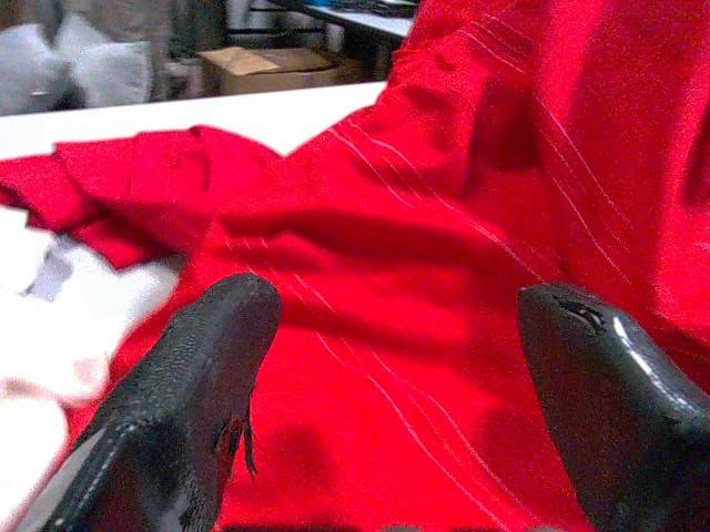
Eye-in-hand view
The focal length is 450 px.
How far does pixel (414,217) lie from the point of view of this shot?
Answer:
182mm.
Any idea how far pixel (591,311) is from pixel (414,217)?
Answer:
109mm.
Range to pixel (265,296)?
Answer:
91mm.
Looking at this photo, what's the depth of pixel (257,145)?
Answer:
416mm.
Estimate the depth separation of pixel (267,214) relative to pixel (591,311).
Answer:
121mm.
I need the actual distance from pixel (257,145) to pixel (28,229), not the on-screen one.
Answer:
192mm.
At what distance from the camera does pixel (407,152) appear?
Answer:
195mm.
